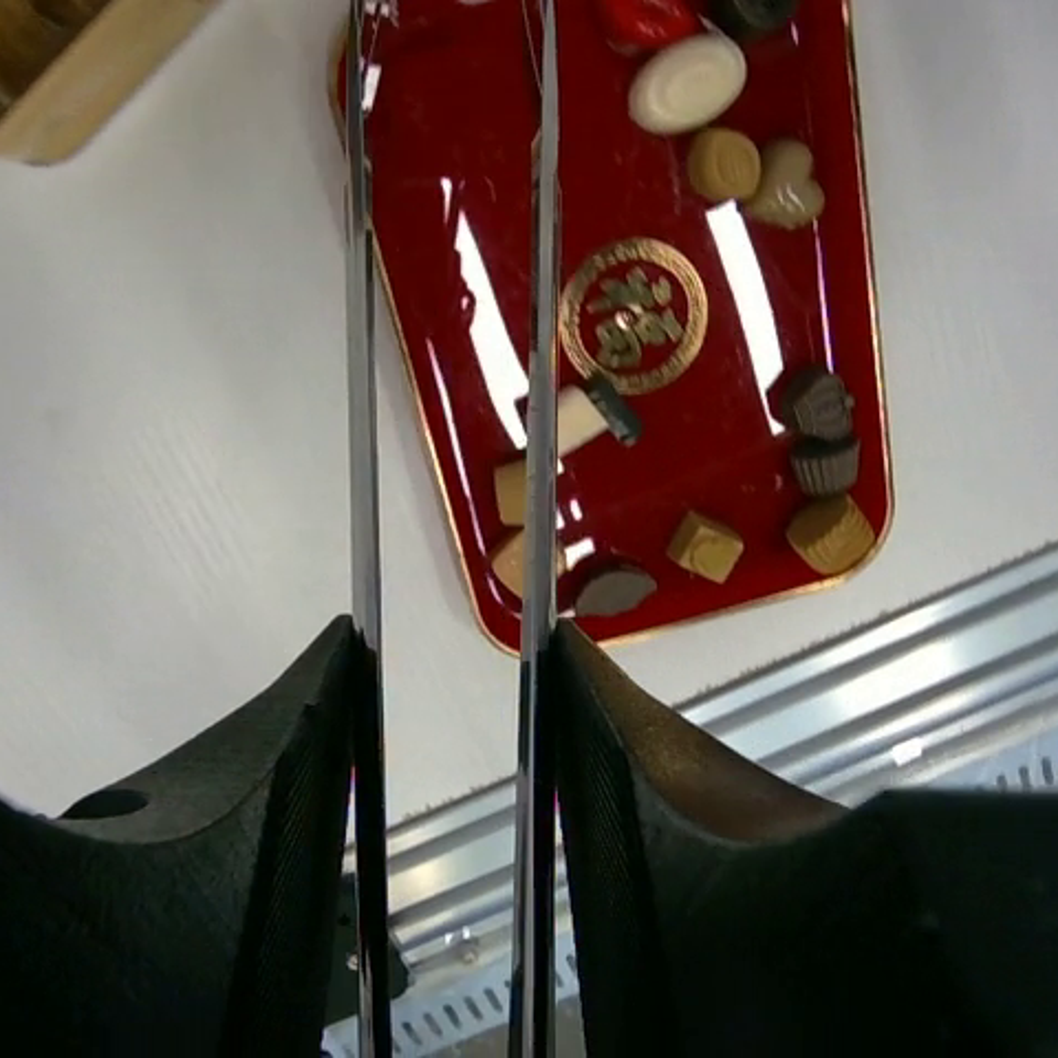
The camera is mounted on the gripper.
Which side edge of the frame is the tan heart closest to: left or right?

right

Which half of the photo would you search to find the tan heart, right or left?

right

